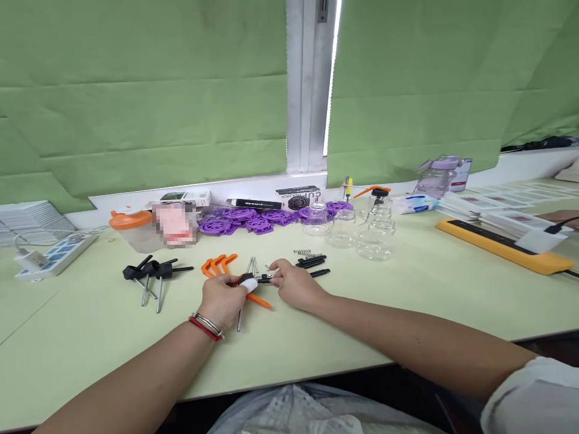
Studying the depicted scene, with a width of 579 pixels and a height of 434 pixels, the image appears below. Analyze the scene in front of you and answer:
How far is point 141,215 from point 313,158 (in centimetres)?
62.0

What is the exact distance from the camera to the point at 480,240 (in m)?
0.51

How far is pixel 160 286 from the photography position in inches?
13.80

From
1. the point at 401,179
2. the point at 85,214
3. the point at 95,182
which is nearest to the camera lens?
the point at 95,182

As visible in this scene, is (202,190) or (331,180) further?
(331,180)

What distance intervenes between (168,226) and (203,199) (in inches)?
5.75

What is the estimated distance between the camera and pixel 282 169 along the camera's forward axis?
69.6 cm

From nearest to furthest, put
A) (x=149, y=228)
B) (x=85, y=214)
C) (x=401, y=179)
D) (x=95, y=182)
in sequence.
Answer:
1. (x=149, y=228)
2. (x=95, y=182)
3. (x=85, y=214)
4. (x=401, y=179)

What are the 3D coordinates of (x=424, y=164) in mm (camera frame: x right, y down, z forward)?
(451, -238, 722)

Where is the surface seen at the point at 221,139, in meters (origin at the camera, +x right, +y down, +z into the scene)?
(-0.204, -0.305, 0.549)

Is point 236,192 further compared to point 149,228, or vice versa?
point 236,192

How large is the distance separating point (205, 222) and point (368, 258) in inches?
18.58

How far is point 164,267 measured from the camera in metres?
0.37

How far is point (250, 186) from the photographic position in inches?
26.86

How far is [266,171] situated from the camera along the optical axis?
26.59 inches

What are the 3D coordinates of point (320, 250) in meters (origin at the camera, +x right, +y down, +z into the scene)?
(0.073, 0.109, 0.487)

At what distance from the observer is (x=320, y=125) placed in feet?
2.21

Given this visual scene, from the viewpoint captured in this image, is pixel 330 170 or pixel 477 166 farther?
pixel 477 166

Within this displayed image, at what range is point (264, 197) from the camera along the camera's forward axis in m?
0.69

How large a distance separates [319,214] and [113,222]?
528 millimetres

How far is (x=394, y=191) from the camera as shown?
88.6 centimetres

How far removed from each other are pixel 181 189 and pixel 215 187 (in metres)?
0.11

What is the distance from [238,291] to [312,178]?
58.2cm
